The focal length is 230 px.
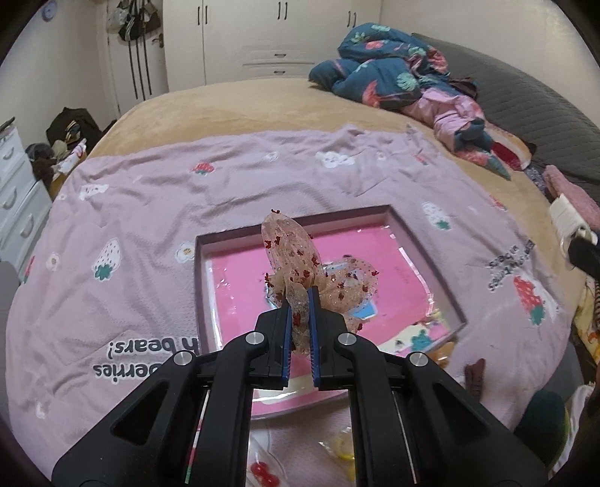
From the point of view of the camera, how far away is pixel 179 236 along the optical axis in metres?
0.314

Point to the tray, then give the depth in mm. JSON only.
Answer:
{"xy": [387, 268], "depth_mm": 316}

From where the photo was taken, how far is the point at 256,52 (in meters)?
1.759

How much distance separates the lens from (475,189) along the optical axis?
0.478 m

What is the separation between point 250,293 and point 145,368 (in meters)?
0.165

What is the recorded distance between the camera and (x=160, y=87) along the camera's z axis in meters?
2.006

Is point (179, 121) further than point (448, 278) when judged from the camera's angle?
Yes

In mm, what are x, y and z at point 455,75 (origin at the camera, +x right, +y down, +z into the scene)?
(1155, -1214, 1086)

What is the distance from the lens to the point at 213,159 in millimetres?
459

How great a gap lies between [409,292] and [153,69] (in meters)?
3.216

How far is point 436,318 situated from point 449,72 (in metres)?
1.398

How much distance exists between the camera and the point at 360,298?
15.2 cm

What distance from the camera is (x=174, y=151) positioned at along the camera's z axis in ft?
1.552

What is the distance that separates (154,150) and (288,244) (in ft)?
1.787

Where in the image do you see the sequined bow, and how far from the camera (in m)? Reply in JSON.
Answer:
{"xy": [300, 259], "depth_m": 0.147}

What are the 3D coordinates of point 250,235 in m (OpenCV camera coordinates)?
(-0.067, -0.005, 0.310)

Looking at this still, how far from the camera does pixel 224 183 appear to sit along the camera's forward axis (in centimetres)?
39.8

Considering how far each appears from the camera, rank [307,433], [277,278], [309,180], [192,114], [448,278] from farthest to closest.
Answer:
[192,114] → [309,180] → [448,278] → [307,433] → [277,278]

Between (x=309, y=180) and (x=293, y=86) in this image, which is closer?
(x=309, y=180)
